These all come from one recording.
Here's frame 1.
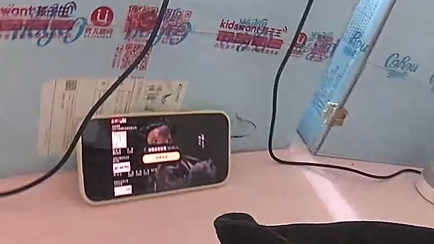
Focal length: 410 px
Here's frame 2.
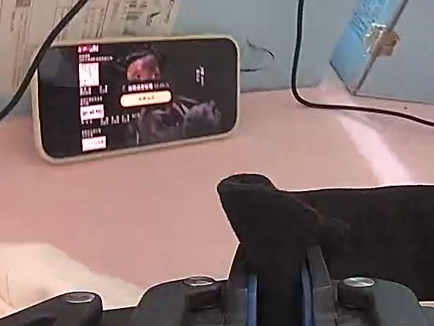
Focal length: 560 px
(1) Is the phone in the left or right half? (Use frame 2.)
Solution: left
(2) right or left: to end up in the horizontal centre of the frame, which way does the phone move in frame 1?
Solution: right
